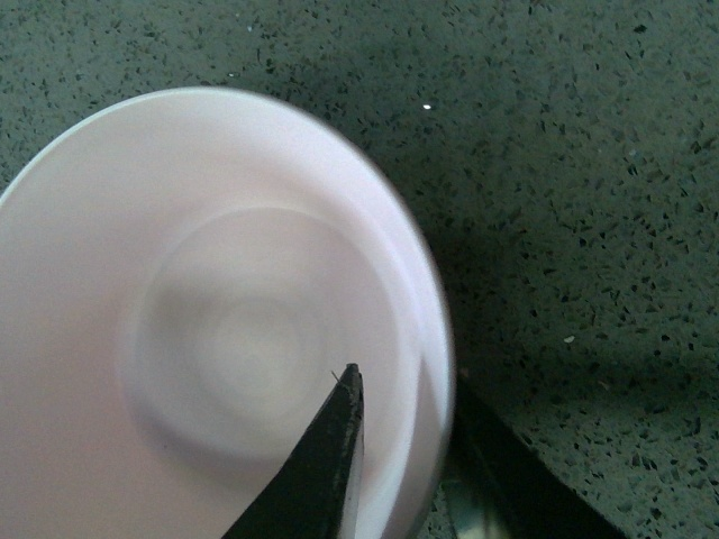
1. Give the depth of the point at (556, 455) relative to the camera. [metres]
Approximately 0.111 metres
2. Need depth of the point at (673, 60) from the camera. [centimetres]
Approximately 11.5 centimetres
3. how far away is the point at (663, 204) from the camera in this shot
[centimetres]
Approximately 11.2 centimetres
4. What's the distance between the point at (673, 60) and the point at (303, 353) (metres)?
Approximately 0.124 metres
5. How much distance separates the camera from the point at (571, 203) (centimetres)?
Approximately 11.7 centimetres
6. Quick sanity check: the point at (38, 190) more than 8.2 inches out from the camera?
No
